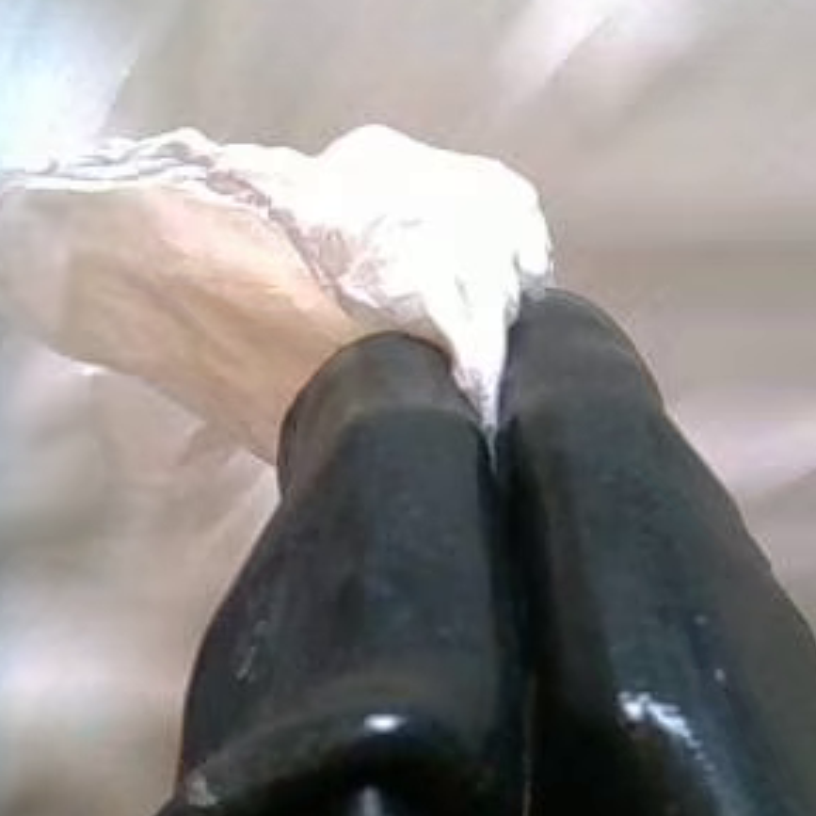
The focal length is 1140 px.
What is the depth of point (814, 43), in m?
0.151
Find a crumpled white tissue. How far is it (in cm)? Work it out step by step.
Position in the image: (230, 258)
Endpoints: (234, 144), (238, 440)
Span in the image = √((238 - 234)² + (440 - 144)²) = 296 px
Real span ≈ 3.0 cm
Distance from the camera = focal length × real span / span in the image = 1140 × 3.0 / 296 = 11.6 cm
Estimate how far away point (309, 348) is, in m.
0.101
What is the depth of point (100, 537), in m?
0.157
